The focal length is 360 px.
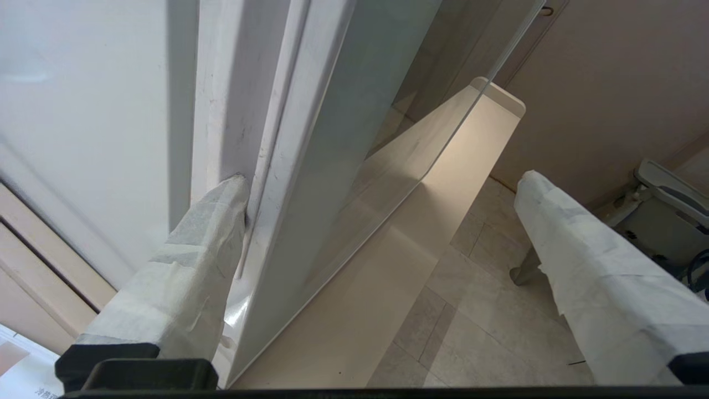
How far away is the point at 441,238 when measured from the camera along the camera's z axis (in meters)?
0.470

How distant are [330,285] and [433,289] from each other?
128.3cm

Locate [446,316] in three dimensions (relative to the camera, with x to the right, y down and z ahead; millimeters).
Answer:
(383, 474, 1511)

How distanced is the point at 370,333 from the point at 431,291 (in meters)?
1.266

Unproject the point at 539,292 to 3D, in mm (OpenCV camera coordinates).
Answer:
(921, 447, 1798)

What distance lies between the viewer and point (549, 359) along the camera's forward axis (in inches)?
61.63

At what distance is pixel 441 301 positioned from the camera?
1549 mm

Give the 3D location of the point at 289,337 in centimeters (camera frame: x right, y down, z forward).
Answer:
(-5.8, 11.8, 31.6)

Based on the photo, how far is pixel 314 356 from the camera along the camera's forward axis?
1.031ft

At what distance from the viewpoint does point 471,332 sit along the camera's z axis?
4.936 feet

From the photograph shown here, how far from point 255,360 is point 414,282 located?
0.629 feet

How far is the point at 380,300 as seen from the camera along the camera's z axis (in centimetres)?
37.6

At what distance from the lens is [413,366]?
1.315m

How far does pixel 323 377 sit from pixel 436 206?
0.289 meters

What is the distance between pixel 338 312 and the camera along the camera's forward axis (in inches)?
13.77

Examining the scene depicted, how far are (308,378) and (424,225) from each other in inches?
9.69

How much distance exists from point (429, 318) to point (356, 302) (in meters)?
1.203

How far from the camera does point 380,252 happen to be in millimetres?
416
